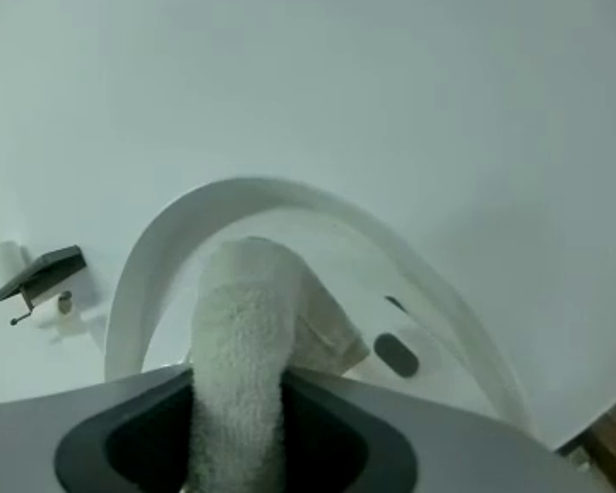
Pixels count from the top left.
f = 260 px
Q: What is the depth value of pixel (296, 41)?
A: about 33.1 centimetres
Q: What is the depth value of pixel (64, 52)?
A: about 30.5 centimetres
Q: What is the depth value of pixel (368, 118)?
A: about 35.6 centimetres
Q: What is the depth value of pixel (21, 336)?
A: about 44.1 centimetres
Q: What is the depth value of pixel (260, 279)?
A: about 9.8 centimetres
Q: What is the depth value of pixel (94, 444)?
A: about 3.7 centimetres
